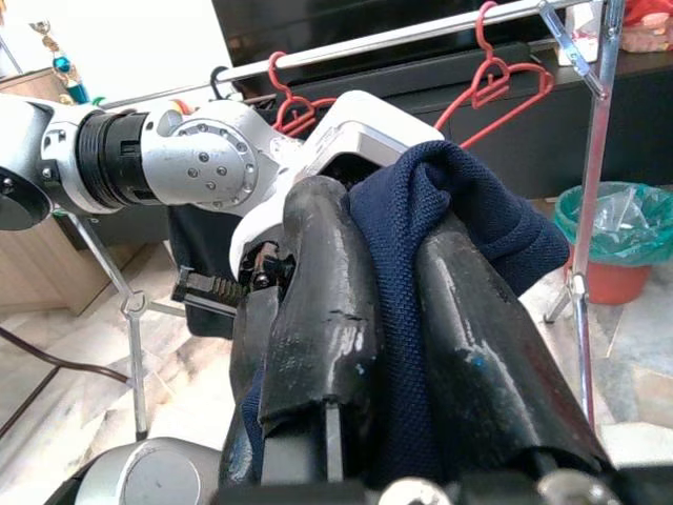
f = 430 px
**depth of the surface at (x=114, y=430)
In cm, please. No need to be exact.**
116 cm

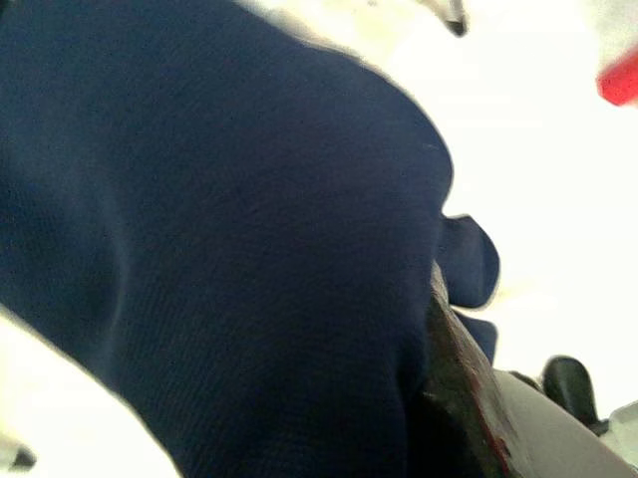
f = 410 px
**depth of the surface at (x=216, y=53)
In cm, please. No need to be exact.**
6 cm

